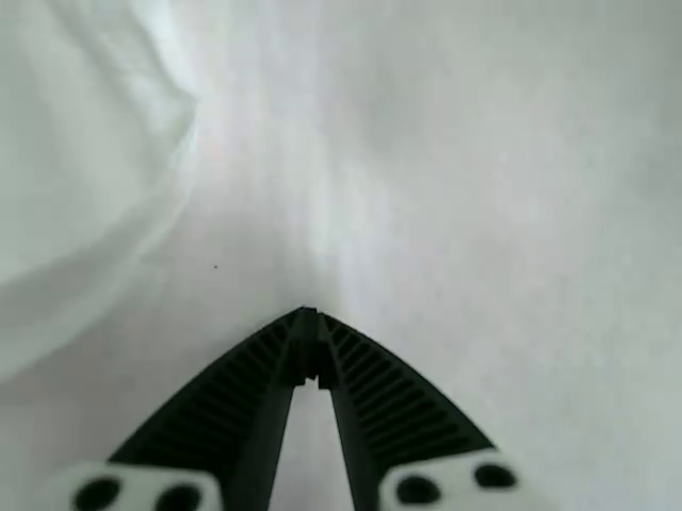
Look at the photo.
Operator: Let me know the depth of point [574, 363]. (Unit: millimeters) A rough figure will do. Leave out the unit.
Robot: 133
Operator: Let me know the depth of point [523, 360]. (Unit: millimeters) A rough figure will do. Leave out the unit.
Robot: 135
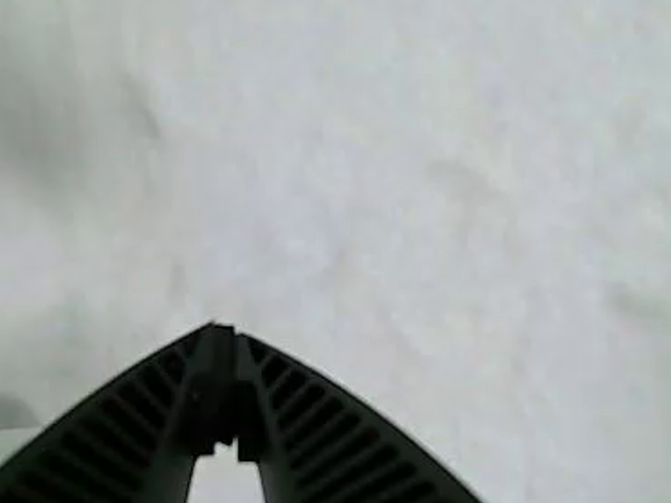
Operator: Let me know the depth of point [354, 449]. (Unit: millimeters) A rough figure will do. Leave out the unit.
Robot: 104
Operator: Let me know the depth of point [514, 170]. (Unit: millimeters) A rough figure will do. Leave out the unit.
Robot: 160
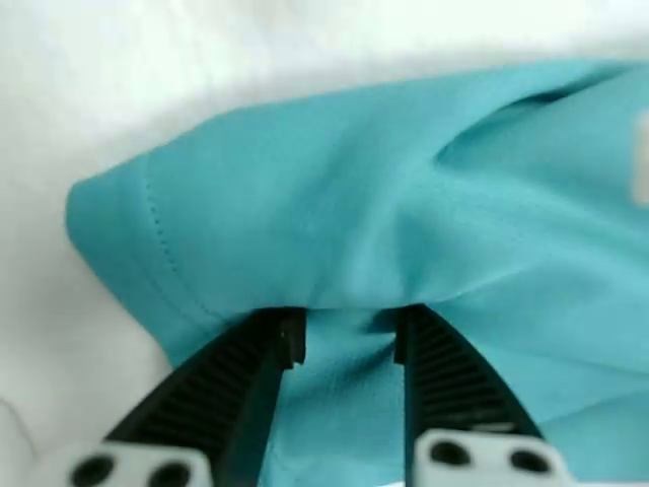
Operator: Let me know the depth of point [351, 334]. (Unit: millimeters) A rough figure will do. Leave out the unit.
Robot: 141
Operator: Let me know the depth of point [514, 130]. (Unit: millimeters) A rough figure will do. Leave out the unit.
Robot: 117
